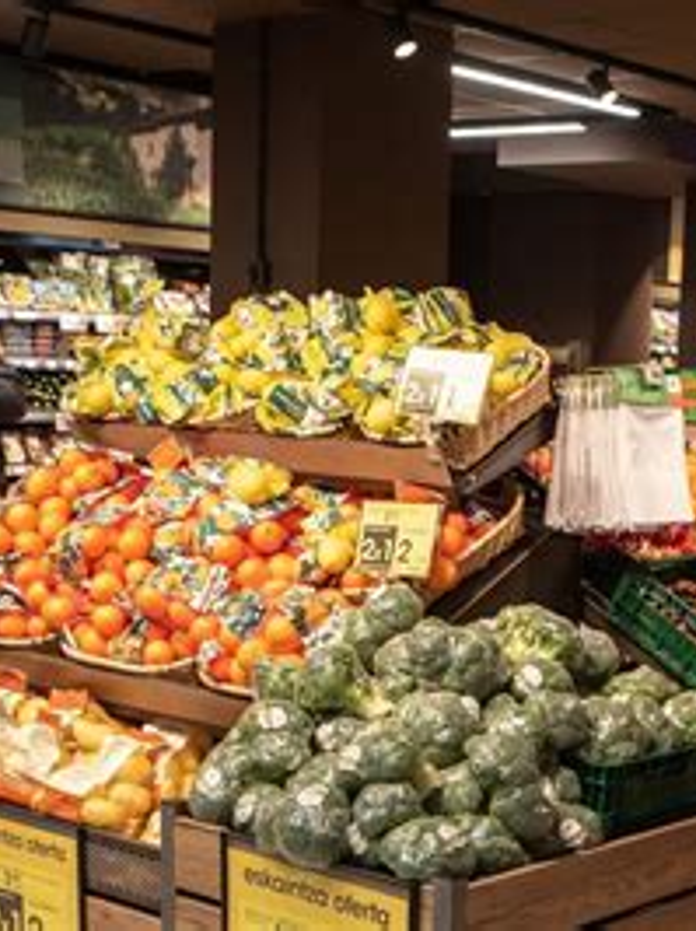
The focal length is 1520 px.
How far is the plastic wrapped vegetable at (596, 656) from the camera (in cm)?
291.0
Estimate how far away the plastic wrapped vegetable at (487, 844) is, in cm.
233.4
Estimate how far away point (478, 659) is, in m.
2.656
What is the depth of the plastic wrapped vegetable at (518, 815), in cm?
238.7
